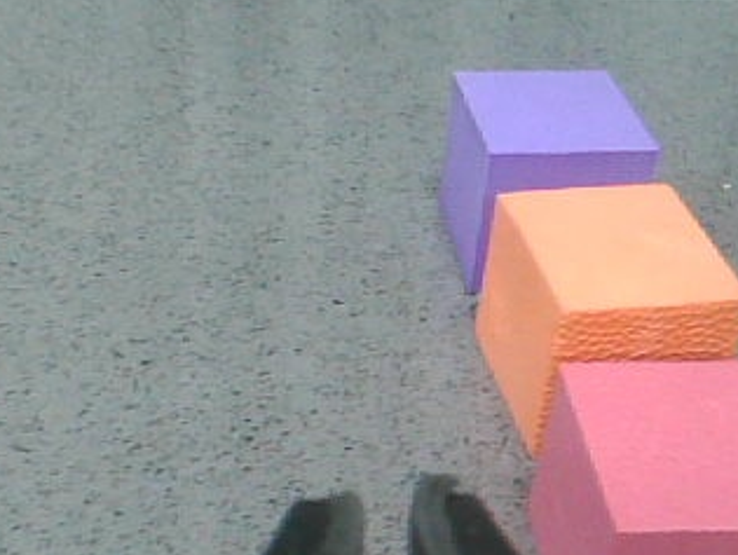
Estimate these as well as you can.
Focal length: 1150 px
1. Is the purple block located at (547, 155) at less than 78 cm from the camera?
Yes
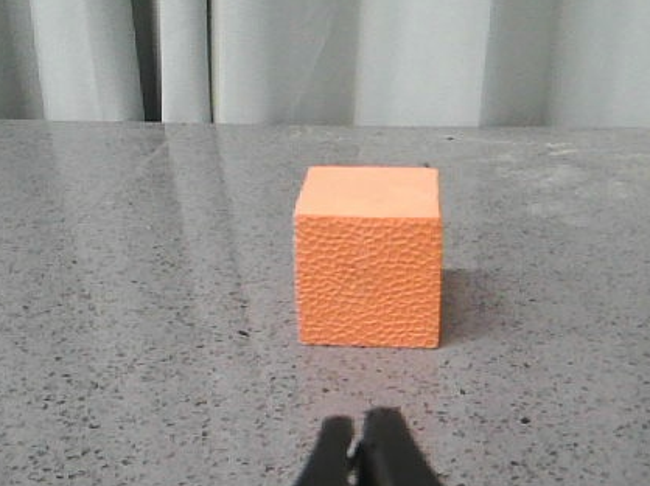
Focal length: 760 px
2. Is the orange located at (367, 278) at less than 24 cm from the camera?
No
